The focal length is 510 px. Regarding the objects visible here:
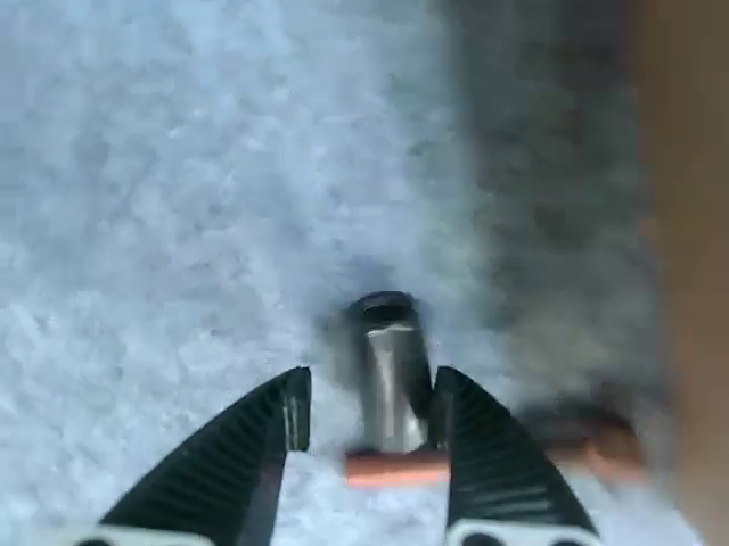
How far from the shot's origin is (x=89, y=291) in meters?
0.12

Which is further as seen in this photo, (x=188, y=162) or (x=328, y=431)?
(x=328, y=431)

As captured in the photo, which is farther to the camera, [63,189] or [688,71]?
[63,189]

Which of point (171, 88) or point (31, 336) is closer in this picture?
point (171, 88)

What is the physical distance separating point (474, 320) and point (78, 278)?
0.314 ft

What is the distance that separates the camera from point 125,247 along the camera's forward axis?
0.12 metres

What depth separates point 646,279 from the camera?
0.384ft

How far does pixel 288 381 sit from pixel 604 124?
0.275 feet

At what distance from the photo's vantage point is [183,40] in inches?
3.91

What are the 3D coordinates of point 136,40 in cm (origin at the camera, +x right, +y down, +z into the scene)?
(-4.6, -4.5, 10.0)

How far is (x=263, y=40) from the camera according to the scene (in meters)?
0.10

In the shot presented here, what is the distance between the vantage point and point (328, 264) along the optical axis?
0.392 ft

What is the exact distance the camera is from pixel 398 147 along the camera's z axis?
4.20 inches

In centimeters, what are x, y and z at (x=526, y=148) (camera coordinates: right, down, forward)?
(3.2, -2.6, 10.6)

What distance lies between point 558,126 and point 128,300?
0.11m

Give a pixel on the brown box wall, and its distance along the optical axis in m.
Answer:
(685, 228), 0.101 m

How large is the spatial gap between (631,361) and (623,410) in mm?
15

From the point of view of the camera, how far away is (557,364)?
0.13 meters
